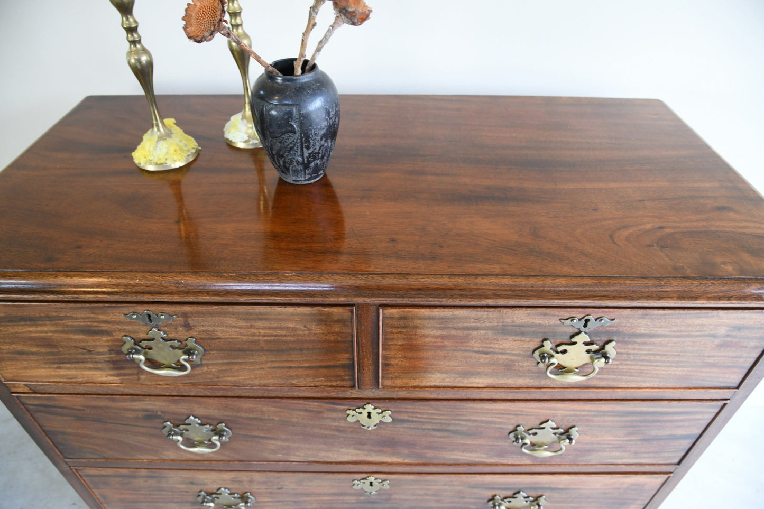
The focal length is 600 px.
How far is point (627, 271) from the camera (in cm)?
78.9
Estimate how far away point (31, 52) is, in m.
1.24
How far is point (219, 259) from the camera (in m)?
0.81
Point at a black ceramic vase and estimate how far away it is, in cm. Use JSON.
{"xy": [296, 121], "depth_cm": 85.9}
